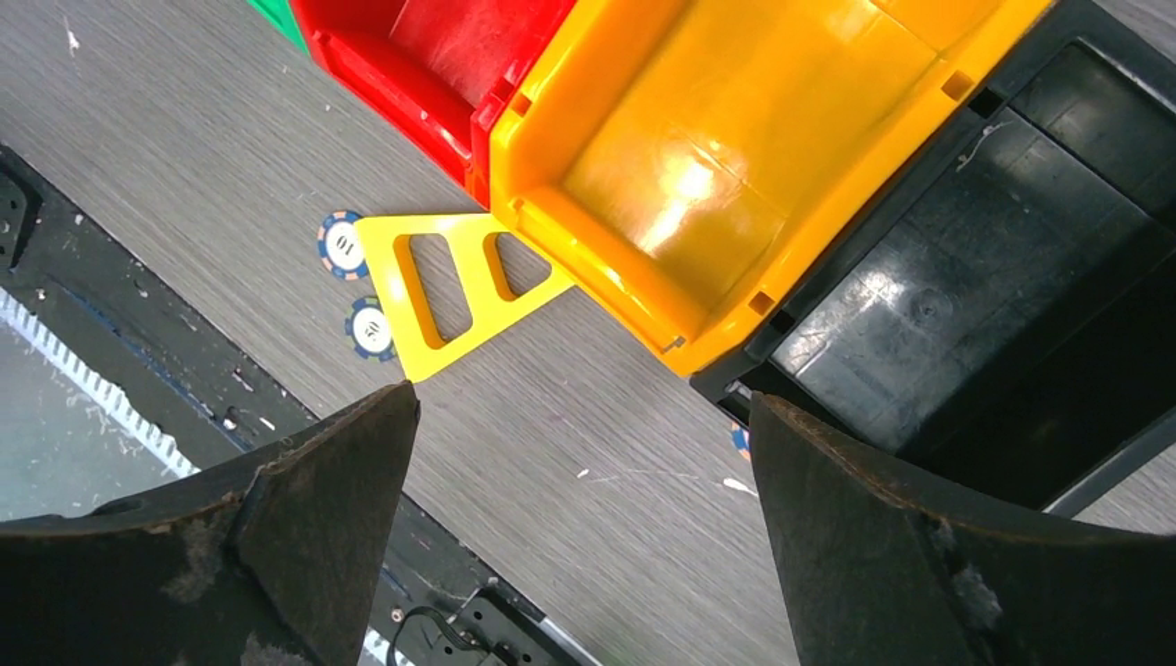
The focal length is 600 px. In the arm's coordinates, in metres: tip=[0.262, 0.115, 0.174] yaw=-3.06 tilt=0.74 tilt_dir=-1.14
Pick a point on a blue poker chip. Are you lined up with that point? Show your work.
Blue poker chip: pixel (340, 250)
Spot straight below the gripper: (665, 323)
Offset right in the picture ≈ -0.202 m
Offset up in the picture ≈ 0.026 m
Picture right, in the arm's axes = (cos(yaw), sin(yaw)) = (cos(-3.06), sin(-3.06)) = (-0.997, -0.082)
Picture up, in the arm's axes = (-sin(yaw), cos(yaw)) = (0.082, -0.997)
Move = offset right × picture right + offset up × picture up = -0.202 × (-0.997, -0.082) + 0.026 × (0.082, -0.997) = (0.204, -0.009) m
Goal = tip + move = (0.262, 0.115) + (0.204, -0.009) = (0.466, 0.106) m
Distance to move = √(0.204² + (-0.009)²) = 0.204 m
Lined up (within 0.02 m)? 0.204 ≥ 0.02, so no
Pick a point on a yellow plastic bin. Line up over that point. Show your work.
Yellow plastic bin: pixel (712, 121)
Spot straight below the gripper: (665, 323)
Offset right in the picture ≈ 0.013 m
Offset up in the picture ≈ 0.088 m
Picture right, in the arm's axes = (cos(yaw), sin(yaw)) = (cos(-3.06), sin(-3.06)) = (-0.997, -0.082)
Picture up, in the arm's axes = (-sin(yaw), cos(yaw)) = (0.082, -0.997)
Move = offset right × picture right + offset up × picture up = 0.013 × (-0.997, -0.082) + 0.088 × (0.082, -0.997) = (-0.006, -0.089) m
Goal = tip + move = (0.262, 0.115) + (-0.006, -0.089) = (0.256, 0.026) m
Distance to move = √((-0.006)² + (-0.089)²) = 0.089 m
Lined up before moving (within 0.02 m)? 0.089 ≥ 0.02, so no
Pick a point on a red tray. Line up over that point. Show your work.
Red tray: pixel (430, 56)
Spot straight below the gripper: (665, 323)
Offset right in the picture ≈ -0.131 m
Offset up in the picture ≈ 0.126 m
Picture right, in the arm's axes = (cos(yaw), sin(yaw)) = (cos(-3.06), sin(-3.06)) = (-0.997, -0.082)
Picture up, in the arm's axes = (-sin(yaw), cos(yaw)) = (0.082, -0.997)
Move = offset right × picture right + offset up × picture up = -0.131 × (-0.997, -0.082) + 0.126 × (0.082, -0.997) = (0.141, -0.115) m
Goal = tip + move = (0.262, 0.115) + (0.141, -0.115) = (0.403, 0.000) m
Distance to move = √(0.141² + (-0.115)²) = 0.182 m
Lined up before moving (within 0.02 m)? 0.182 ≥ 0.02, so no
